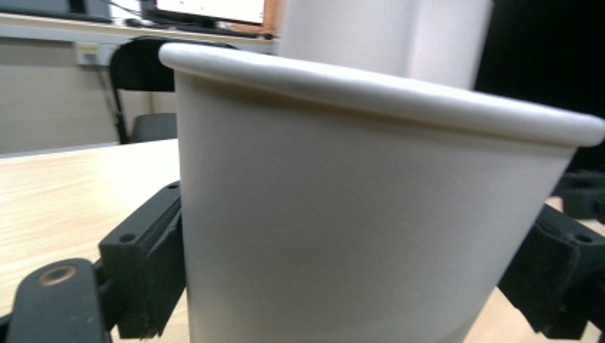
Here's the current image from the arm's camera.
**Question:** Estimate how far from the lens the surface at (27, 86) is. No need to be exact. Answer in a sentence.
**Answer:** Measured from the camera, the surface at (27, 86) is 115 cm away.

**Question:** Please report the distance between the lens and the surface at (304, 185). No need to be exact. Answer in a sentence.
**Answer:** The surface at (304, 185) is at a depth of 4 cm.

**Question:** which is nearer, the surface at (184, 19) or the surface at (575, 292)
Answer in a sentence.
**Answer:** Of the surface at (184, 19) and the surface at (575, 292), nearest the camera position is the surface at (575, 292).

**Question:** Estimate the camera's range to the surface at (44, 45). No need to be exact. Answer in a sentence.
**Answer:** The surface at (44, 45) appears at a camera distance of 113 cm.

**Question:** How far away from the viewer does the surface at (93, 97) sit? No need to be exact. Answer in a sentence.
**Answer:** The range from the camera to the surface at (93, 97) is 129 cm.

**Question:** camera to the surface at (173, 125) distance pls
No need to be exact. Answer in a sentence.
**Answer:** The z-distance from the camera to the surface at (173, 125) is 123 cm.

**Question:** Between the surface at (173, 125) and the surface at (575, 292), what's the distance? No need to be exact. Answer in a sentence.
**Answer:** The distance separating the surface at (173, 125) and the surface at (575, 292) is roughly 132 cm.

